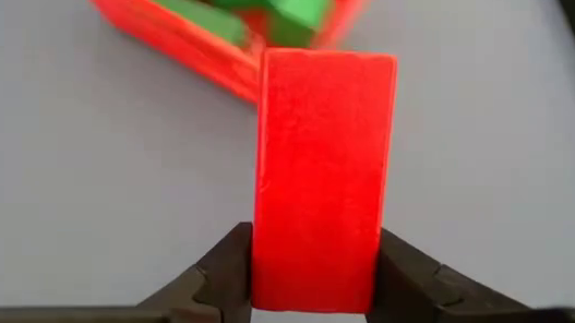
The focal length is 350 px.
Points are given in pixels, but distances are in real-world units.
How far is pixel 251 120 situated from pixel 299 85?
0.141 meters

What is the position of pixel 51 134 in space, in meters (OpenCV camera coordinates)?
(-0.136, -0.015, 0.195)

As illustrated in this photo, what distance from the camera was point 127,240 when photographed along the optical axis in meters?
0.180

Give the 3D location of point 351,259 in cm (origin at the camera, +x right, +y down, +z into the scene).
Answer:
(1.5, 2.3, 8.2)

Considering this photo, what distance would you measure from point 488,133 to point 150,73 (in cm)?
22.2

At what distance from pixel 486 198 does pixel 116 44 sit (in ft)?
0.825

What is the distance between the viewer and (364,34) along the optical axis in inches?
10.03

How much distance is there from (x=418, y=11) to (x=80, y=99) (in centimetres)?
24.2

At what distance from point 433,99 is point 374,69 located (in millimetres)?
184

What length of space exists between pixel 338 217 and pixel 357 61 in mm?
35

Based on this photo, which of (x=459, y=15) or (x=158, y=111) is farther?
(x=459, y=15)

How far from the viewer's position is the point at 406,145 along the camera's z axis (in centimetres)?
22.7

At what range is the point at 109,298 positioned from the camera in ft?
0.553

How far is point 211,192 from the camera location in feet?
0.646

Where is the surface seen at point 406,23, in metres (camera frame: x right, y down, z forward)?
(0.086, -0.100, 0.264)

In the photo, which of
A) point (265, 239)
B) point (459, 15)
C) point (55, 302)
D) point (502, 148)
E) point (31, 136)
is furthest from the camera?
point (459, 15)

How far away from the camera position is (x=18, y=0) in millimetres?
223

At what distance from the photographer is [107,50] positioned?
22.0cm

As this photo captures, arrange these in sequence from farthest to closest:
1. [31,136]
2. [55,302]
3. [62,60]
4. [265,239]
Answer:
[62,60]
[31,136]
[55,302]
[265,239]

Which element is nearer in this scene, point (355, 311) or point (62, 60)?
point (355, 311)

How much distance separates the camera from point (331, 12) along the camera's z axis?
216 millimetres

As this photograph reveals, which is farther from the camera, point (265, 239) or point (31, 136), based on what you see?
point (31, 136)

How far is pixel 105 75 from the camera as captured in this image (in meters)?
0.213
